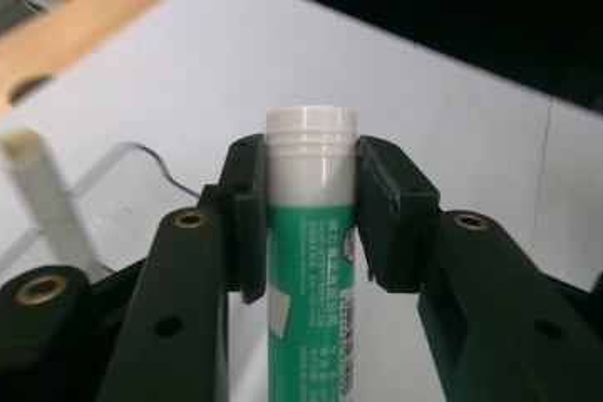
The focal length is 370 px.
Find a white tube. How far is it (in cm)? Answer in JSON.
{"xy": [30, 170], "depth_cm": 10.6}
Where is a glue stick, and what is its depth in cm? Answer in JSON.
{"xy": [309, 131], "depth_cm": 9.6}
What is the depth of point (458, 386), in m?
0.066
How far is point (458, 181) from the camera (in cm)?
29.3
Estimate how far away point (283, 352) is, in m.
0.094
